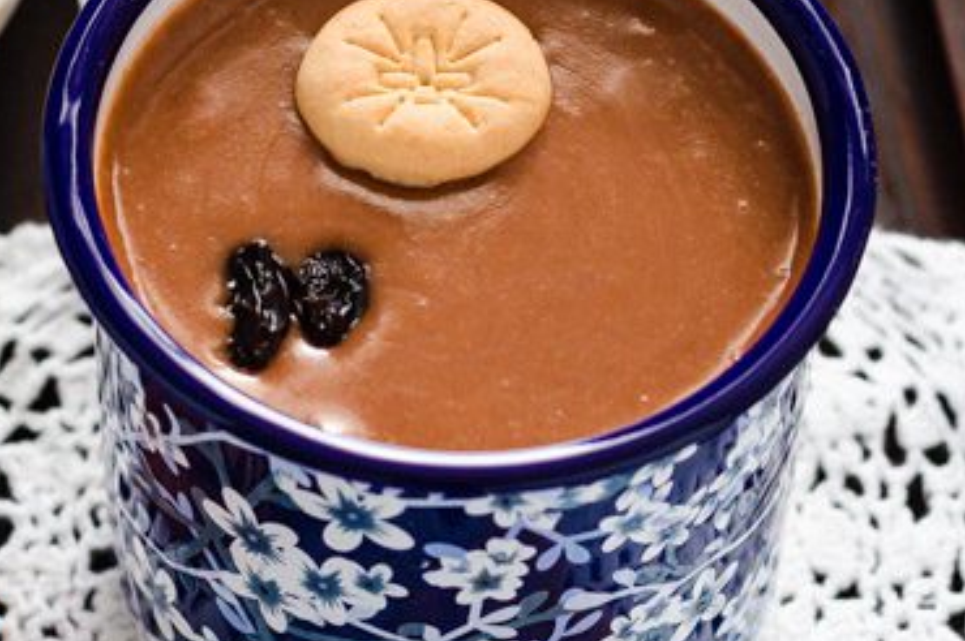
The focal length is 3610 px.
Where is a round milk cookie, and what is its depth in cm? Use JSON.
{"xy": [423, 84], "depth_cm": 38.8}
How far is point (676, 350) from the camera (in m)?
0.37
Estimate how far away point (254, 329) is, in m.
0.37
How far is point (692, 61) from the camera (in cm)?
39.6
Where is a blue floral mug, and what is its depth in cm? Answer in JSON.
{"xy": [389, 535], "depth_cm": 36.0}
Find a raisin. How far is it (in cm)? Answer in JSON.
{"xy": [256, 303], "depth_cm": 37.1}
